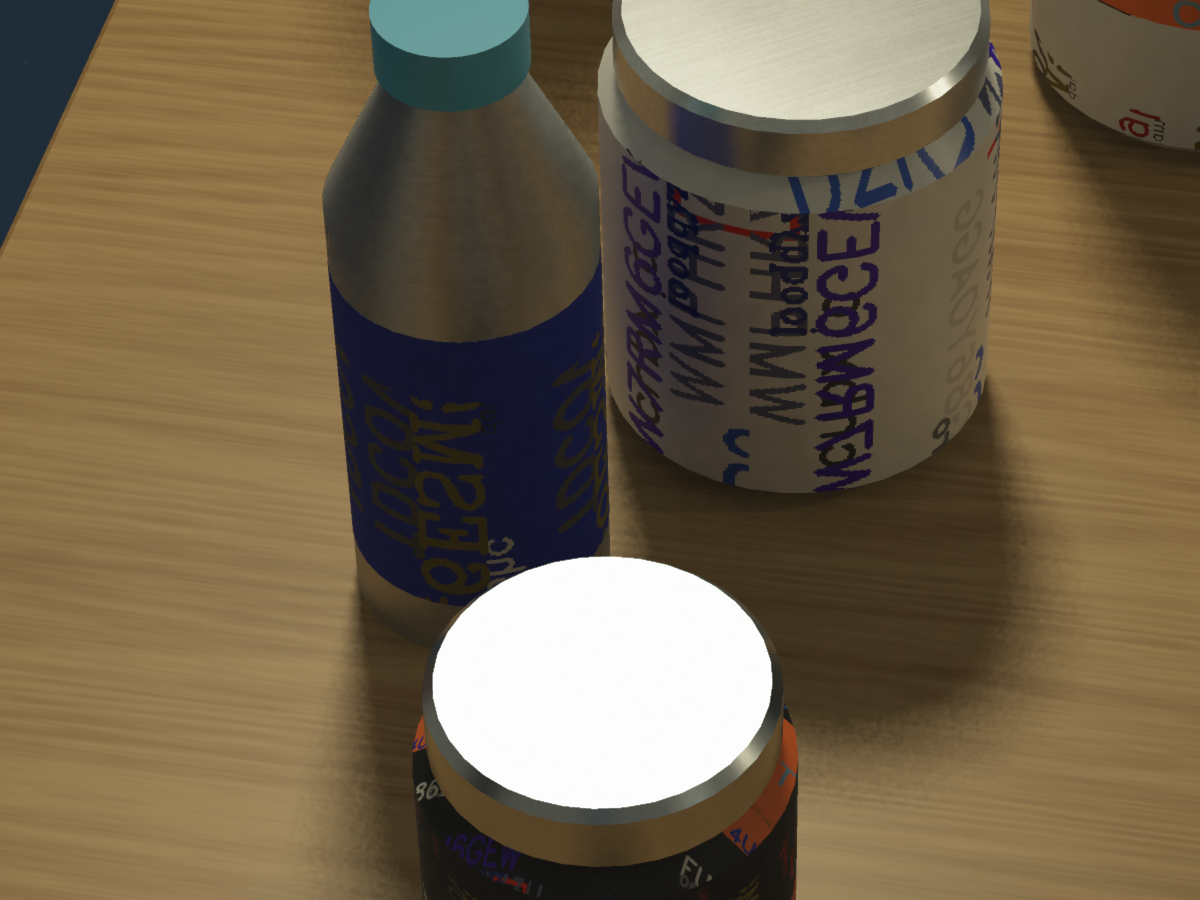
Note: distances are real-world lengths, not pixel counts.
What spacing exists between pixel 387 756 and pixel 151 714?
5.1cm

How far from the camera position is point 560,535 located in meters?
0.833

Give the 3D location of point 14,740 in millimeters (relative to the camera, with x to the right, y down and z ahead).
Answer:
(-120, 60, 835)

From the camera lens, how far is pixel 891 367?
2.796 feet

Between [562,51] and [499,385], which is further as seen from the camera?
[562,51]

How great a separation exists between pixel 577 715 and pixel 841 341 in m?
0.164

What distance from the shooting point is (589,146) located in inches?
38.00

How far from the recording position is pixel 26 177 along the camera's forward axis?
2257 mm

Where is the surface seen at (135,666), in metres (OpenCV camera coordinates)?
(-0.097, 0.045, 0.849)

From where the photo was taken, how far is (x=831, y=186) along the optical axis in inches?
32.17

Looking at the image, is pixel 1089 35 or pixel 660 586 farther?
pixel 1089 35

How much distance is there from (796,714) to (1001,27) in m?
0.231

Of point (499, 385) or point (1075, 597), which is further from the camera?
point (1075, 597)

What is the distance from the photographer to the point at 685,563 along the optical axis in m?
0.867

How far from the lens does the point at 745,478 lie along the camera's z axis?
872 millimetres

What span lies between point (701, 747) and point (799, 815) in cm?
12.2

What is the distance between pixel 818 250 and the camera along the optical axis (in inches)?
32.43
